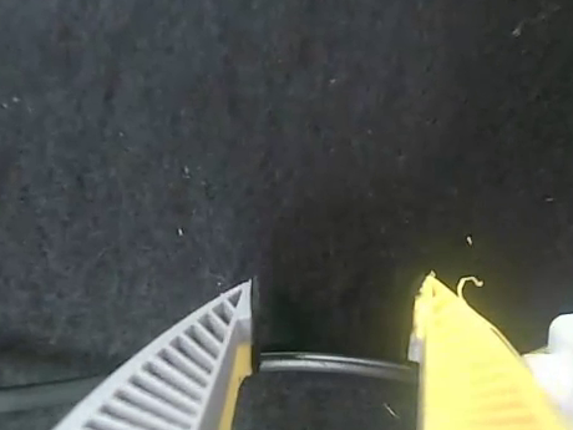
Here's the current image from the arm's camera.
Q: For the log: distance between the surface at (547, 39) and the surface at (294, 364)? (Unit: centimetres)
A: 9.3
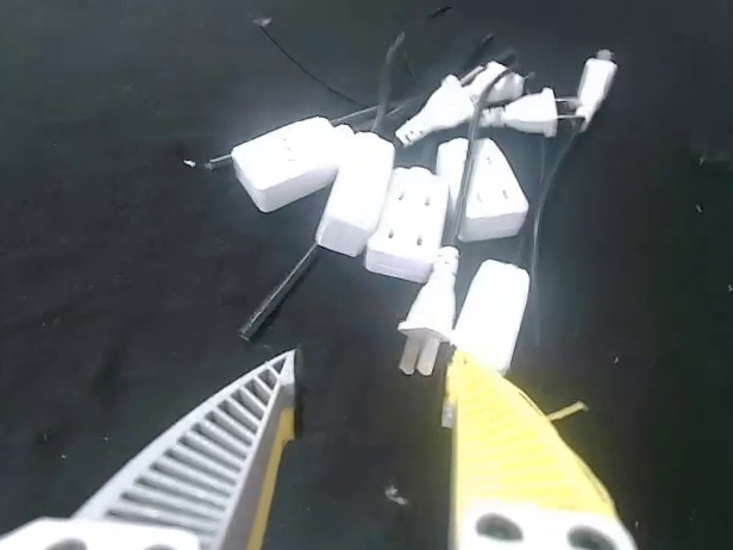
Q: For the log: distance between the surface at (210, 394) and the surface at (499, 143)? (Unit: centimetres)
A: 18.4
